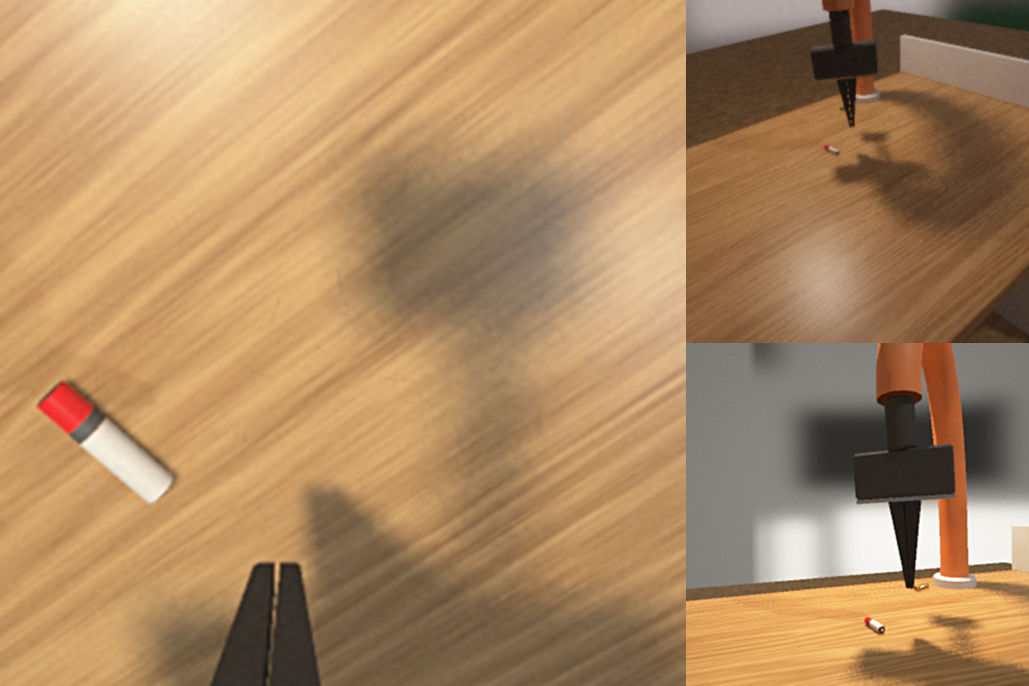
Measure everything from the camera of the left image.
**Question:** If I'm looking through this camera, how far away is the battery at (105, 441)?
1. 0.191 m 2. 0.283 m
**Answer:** 1

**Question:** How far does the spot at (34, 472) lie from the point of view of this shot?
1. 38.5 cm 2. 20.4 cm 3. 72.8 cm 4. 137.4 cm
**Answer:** 2

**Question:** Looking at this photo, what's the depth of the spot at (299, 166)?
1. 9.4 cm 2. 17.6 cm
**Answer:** 2

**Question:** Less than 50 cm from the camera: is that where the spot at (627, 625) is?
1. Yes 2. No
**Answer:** 1

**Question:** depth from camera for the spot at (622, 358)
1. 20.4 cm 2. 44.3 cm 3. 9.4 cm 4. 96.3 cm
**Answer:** 1

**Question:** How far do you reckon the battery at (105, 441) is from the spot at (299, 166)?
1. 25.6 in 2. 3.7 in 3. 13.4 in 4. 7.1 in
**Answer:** 2

